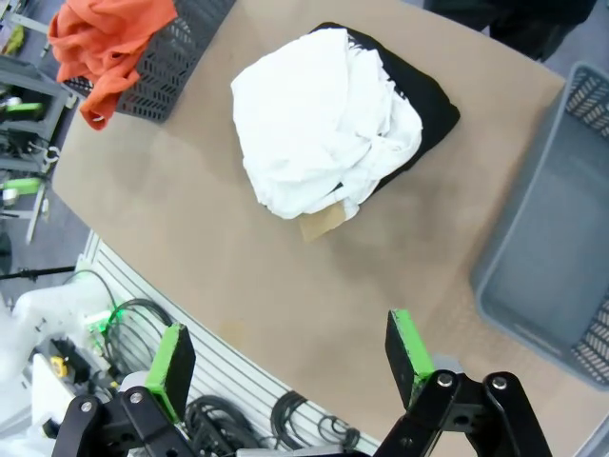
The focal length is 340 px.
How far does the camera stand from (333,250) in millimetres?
469

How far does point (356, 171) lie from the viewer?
0.379 metres

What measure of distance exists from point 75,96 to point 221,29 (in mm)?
2010

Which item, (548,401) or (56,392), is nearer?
(548,401)

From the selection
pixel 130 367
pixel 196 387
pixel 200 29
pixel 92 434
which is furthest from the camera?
pixel 130 367

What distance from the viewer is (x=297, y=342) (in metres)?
0.488

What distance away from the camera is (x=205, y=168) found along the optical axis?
52.9 centimetres

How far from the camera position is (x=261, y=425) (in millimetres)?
676

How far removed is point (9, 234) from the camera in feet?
7.150

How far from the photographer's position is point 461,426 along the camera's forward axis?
3.58 inches

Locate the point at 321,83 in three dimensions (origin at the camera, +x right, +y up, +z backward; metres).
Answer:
(0.016, 0.163, -0.347)

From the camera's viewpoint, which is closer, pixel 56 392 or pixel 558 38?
pixel 558 38

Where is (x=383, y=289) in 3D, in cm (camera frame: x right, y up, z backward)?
(10.3, -7.0, -45.0)

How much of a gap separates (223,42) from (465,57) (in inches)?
15.30

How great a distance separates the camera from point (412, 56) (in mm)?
426

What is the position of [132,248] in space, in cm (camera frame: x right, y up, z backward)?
(-31.6, -2.1, -58.3)

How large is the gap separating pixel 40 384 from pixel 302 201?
1.130 metres

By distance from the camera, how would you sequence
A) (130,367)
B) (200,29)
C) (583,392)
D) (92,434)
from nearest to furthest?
(92,434)
(583,392)
(200,29)
(130,367)

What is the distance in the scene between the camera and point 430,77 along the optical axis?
38.5 cm

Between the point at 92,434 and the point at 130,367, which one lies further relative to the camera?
the point at 130,367

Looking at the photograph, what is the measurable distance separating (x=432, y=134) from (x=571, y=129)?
8.19 inches

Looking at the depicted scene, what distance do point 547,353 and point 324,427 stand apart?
0.476m

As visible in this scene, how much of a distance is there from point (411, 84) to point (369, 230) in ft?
0.652
